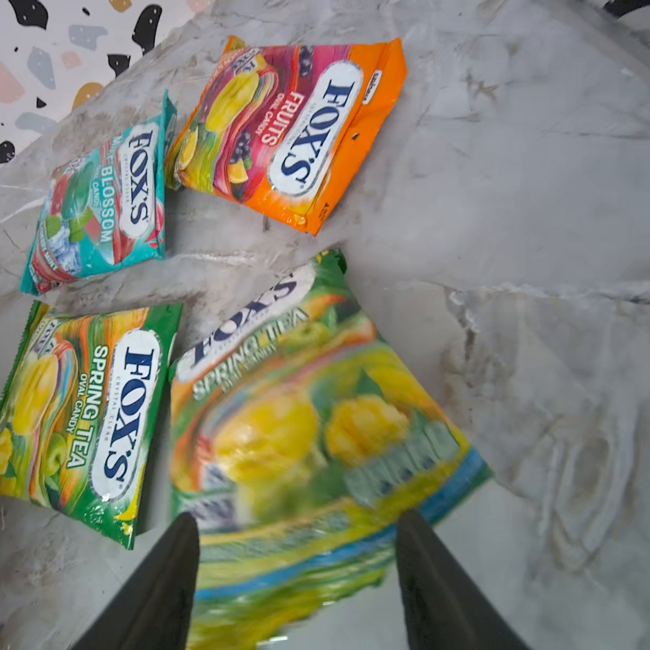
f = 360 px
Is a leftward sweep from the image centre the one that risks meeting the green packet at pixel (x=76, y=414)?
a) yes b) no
a

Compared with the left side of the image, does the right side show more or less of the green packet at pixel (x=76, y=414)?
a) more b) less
b

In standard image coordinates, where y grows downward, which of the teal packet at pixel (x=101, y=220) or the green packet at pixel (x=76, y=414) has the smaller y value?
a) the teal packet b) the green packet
a

